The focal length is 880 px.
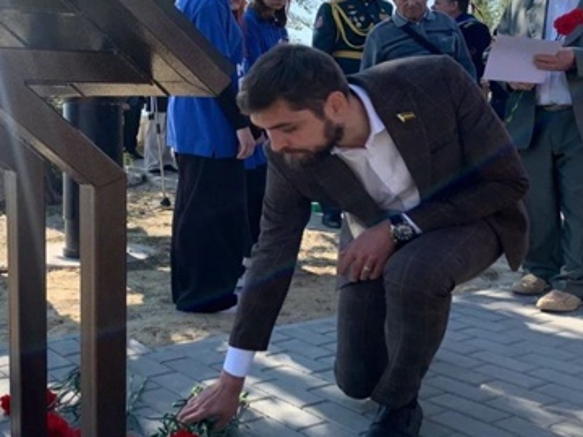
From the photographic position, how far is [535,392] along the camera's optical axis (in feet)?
11.6

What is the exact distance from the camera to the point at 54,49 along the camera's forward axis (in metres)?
2.32

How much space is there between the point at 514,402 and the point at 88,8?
2197 mm

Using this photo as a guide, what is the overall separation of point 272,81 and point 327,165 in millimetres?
460

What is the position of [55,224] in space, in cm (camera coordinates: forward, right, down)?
(806, -218, 5)

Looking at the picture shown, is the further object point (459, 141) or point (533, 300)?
point (533, 300)

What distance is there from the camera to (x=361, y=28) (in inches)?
266

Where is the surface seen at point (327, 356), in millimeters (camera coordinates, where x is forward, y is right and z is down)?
(3879, 156, 603)

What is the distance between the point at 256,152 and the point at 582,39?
1.87 meters

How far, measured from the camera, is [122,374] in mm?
2176

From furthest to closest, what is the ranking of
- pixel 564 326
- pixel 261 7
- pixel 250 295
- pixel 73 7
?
1. pixel 261 7
2. pixel 564 326
3. pixel 250 295
4. pixel 73 7

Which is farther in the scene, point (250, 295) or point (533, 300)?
point (533, 300)

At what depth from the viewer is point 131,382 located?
3.31 metres

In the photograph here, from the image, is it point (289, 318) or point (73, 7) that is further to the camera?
point (289, 318)

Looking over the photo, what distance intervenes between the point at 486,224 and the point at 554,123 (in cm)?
217

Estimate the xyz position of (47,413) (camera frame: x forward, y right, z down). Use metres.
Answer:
(2.69, -0.76, 0.61)

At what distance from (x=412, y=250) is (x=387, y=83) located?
534 millimetres

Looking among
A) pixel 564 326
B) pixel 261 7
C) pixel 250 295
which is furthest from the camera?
pixel 261 7

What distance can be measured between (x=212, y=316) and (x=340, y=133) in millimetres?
2248

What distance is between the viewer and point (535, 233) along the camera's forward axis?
5156 millimetres

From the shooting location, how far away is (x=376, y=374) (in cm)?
320

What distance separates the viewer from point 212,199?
182 inches

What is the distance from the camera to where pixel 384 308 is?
318 centimetres
